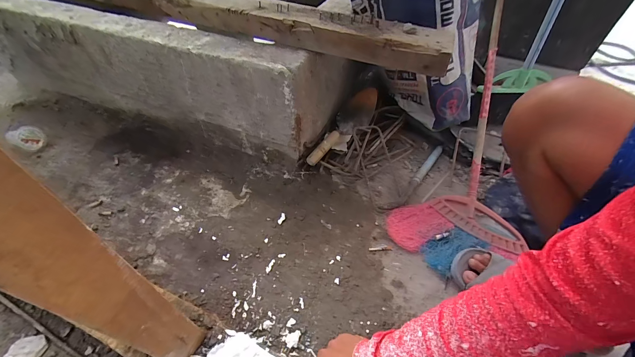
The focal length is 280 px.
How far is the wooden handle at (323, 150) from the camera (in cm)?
74.6
